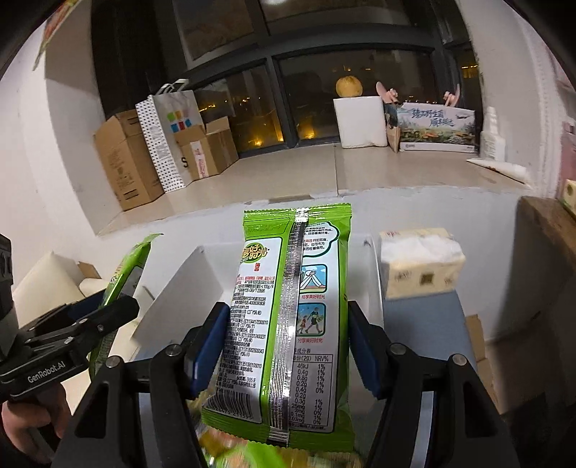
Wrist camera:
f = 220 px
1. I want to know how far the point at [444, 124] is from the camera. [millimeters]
Its depth is about 477 millimeters.
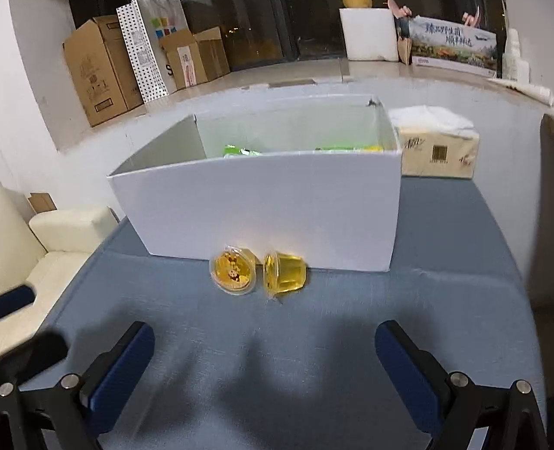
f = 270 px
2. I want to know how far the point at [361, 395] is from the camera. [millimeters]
Its depth is about 153 millimeters.
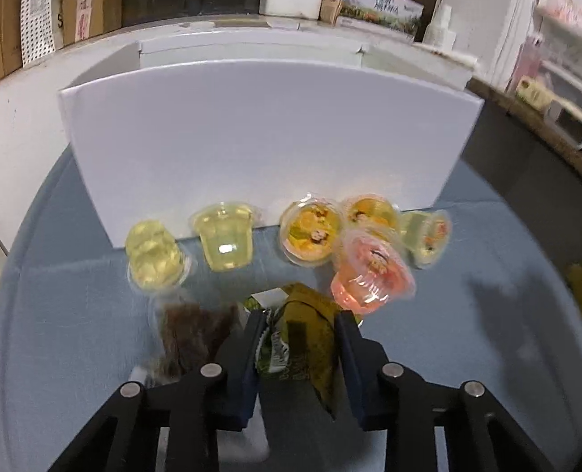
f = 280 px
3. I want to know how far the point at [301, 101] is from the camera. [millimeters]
Its depth is about 135 millimeters.
